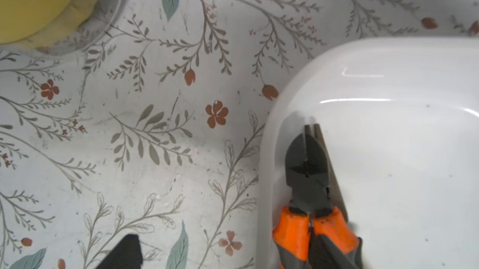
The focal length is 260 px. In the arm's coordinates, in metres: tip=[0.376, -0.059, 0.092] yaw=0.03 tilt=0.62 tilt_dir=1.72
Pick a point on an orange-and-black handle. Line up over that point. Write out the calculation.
Orange-and-black handle: at (292, 229)
Spot straight below the gripper: (234, 200)
Offset right in the image ≈ 0.032 m
Offset up in the image ≈ -0.009 m
Image right, in the arm's axes = (cos(yaw), sin(yaw)) = (cos(0.03), sin(0.03)) = (1.000, 0.030)
Image up, in the arm's axes = (-sin(yaw), cos(yaw)) = (-0.030, 1.000)
Move = offset right * image right + offset up * image up = 0.032 * (1.000, 0.030) + (-0.009) * (-0.030, 1.000) = (0.032, -0.008) m
Target = tip + move = (0.376, -0.059) + (0.032, -0.008) = (0.408, -0.067) m
Length of the move = sqrt(0.032^2 + (-0.008)^2) = 0.033 m
Lined up to begin with (within 0.02 m)? 0.033 >= 0.02, so no
